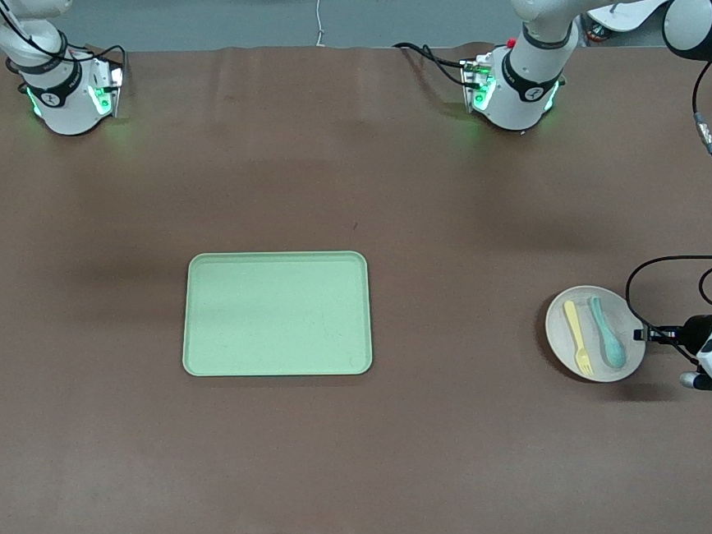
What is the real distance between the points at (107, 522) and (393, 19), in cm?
241.7
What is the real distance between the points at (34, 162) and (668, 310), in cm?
144.2
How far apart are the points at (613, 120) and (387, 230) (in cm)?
63.0
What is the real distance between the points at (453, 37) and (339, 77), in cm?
141.5
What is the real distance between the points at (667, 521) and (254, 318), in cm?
84.9
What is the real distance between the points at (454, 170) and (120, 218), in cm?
77.2
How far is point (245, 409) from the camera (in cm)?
106.5
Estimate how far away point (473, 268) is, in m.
1.161
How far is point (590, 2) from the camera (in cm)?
95.7
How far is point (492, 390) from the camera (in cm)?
106.9
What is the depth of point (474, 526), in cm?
98.1
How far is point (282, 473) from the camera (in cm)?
102.0
